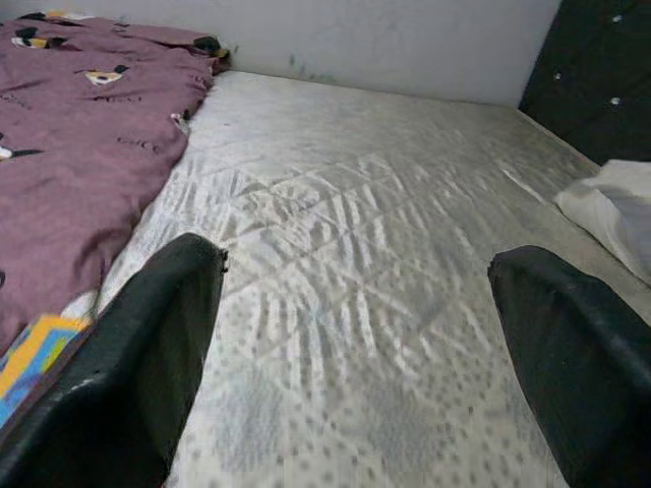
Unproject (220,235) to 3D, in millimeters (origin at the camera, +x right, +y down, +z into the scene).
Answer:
(-154, -8, 601)

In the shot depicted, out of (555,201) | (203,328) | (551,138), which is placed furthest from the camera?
(551,138)

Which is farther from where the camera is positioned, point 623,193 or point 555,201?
point 555,201

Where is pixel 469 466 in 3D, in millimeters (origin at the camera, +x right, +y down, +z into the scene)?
(131, 206, 376)

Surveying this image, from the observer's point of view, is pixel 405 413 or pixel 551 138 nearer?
pixel 405 413

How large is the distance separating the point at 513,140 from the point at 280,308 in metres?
0.996

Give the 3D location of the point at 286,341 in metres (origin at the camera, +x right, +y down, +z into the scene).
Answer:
(-0.044, 0.112, 0.459)

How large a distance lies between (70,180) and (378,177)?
0.546 metres

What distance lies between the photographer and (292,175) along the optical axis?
2.608 ft

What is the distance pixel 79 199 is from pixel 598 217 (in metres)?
0.877

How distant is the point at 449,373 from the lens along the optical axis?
1.504 ft

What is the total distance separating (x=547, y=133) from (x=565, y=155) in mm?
164

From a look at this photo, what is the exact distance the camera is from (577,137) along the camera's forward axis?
1.206 metres

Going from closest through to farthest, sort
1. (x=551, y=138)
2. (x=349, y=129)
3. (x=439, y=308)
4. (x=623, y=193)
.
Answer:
(x=439, y=308) → (x=623, y=193) → (x=349, y=129) → (x=551, y=138)

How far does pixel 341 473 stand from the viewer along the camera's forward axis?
1.156 ft

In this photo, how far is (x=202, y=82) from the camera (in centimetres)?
109.8

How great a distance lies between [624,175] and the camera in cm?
77.4

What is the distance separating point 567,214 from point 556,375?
89.2cm

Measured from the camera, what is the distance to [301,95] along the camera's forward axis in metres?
1.236

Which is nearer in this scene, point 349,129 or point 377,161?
point 377,161

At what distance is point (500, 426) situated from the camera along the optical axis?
1.360 feet

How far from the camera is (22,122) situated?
0.756 meters

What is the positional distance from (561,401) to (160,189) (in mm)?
686
